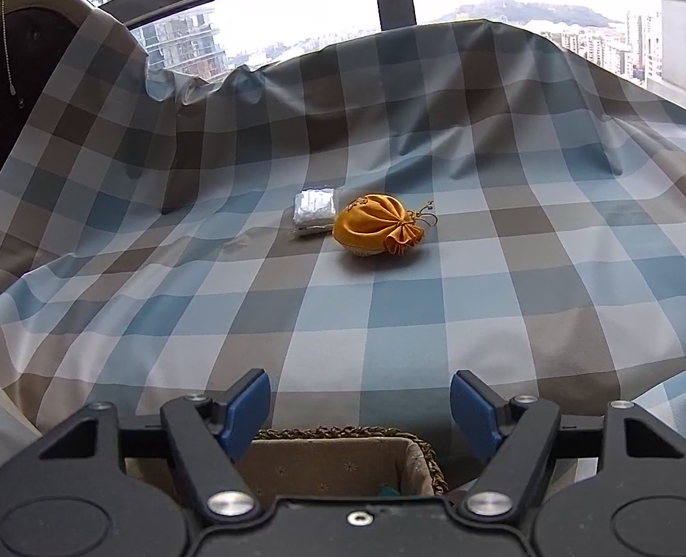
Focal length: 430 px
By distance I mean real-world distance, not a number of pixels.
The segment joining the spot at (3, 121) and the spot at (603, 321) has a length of 37.1 in.
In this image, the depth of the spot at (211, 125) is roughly 26.3 in.
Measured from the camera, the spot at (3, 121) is 23.6 in away.
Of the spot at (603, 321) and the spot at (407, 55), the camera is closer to the spot at (603, 321).
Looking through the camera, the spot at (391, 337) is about 13.5 in away.
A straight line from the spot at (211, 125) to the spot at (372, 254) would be 16.1 in long.
